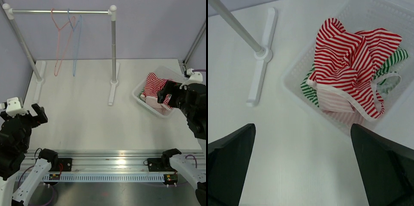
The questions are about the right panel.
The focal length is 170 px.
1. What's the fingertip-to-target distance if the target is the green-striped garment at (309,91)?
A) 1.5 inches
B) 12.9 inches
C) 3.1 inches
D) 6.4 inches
B
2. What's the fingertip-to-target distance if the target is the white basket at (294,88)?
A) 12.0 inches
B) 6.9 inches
A
